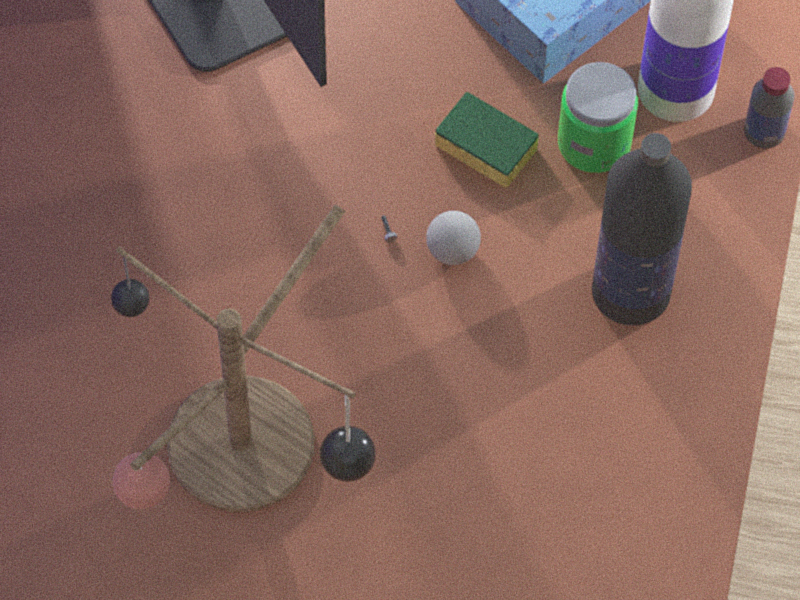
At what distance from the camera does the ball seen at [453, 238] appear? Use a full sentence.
Relative to the camera, the ball seen at [453, 238] sits at a depth of 3.09 m.
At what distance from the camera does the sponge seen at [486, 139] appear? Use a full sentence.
From where the picture was taken, the sponge seen at [486, 139] is about 3.17 m away.
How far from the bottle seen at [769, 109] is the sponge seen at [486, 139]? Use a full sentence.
The sponge seen at [486, 139] and the bottle seen at [769, 109] sit about 0.32 m from each other.
